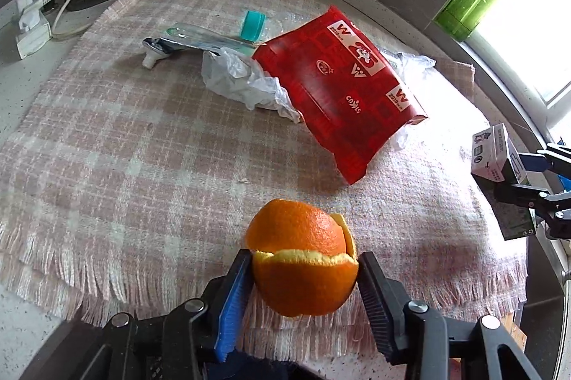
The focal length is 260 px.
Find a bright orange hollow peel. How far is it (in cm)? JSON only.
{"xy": [304, 260], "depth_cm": 9.2}
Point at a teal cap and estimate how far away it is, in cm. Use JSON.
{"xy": [253, 24], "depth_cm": 21.0}
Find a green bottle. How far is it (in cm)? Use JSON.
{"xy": [464, 11], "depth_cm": 38.5}
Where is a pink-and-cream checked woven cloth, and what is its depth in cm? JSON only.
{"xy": [132, 179], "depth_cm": 14.9}
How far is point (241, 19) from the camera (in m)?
0.278
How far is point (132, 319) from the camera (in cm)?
6.2
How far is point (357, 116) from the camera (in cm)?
18.1
